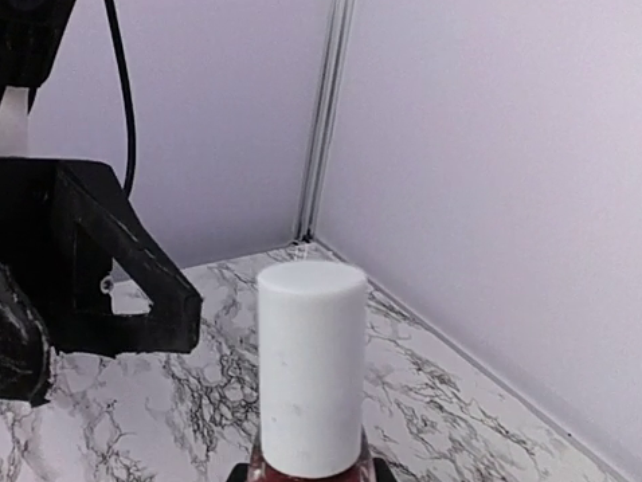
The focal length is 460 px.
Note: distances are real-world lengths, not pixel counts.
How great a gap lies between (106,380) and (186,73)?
1.583 ft

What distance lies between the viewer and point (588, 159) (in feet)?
1.717

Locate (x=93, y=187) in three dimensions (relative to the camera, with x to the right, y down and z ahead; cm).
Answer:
(-7.0, -1.7, 13.0)

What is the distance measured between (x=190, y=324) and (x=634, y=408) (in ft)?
2.050

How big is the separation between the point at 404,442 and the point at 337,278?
1.692 feet

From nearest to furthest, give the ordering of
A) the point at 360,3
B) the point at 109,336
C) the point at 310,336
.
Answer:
1. the point at 310,336
2. the point at 109,336
3. the point at 360,3

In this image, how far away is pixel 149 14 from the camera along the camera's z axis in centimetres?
61.0

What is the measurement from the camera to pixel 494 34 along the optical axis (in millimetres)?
598

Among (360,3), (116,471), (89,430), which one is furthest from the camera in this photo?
(360,3)

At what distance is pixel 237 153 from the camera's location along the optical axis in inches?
32.55

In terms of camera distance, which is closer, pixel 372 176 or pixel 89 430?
pixel 89 430

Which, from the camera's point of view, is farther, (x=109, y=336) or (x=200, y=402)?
(x=200, y=402)

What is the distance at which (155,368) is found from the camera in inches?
21.68

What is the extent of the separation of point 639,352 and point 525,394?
0.622 feet

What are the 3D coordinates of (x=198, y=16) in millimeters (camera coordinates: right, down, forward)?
(-193, -358, 662)

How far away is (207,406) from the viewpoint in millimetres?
514

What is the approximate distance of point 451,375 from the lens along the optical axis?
0.635m

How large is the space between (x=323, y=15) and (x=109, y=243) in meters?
0.812

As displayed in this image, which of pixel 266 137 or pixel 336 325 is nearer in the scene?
pixel 336 325

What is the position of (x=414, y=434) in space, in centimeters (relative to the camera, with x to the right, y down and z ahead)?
(11.6, 23.6, 52.7)

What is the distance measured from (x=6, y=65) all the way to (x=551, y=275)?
0.637 meters

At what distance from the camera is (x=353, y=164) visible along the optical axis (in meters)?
0.868

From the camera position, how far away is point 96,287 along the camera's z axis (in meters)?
0.141
